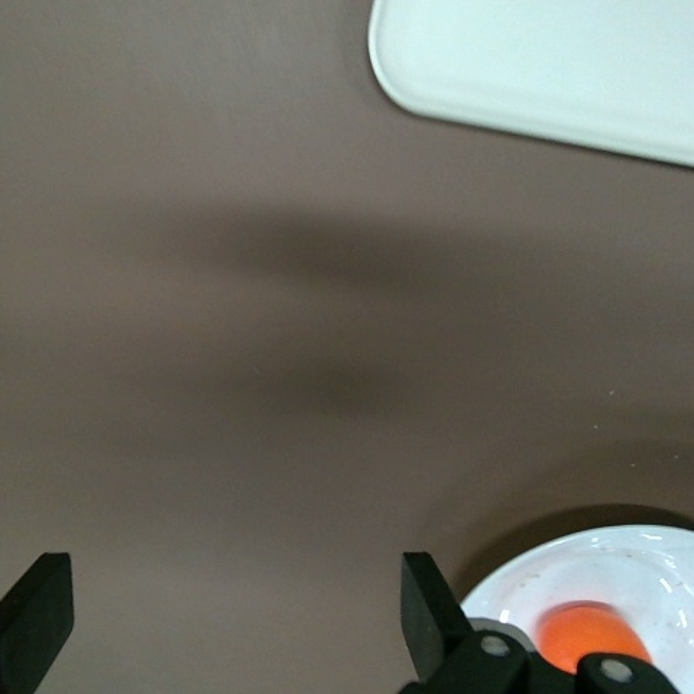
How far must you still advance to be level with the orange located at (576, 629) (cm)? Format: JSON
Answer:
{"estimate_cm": 20.9}
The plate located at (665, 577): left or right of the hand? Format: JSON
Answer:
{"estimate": "right"}
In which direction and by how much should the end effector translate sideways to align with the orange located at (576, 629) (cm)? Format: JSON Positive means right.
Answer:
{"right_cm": 22.0}
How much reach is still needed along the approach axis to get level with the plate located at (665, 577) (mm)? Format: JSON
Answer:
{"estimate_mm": 209}
